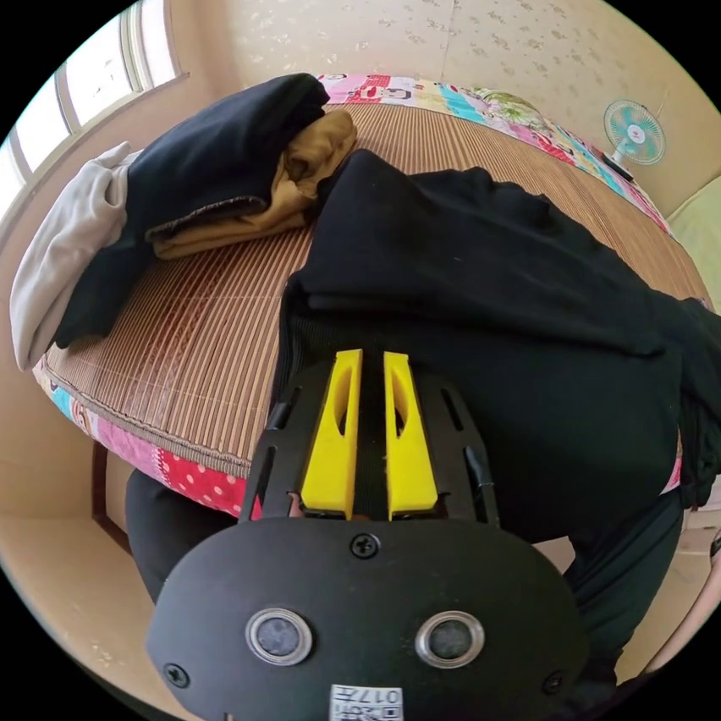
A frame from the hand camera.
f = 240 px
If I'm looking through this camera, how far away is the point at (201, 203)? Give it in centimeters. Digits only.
17.8
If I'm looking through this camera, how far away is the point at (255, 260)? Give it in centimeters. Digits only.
22.9
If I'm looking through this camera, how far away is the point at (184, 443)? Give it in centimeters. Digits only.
15.7
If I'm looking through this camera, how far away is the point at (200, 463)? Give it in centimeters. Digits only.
15.2
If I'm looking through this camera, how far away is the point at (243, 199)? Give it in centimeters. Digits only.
18.1
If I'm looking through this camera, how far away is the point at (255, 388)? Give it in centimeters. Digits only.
17.1
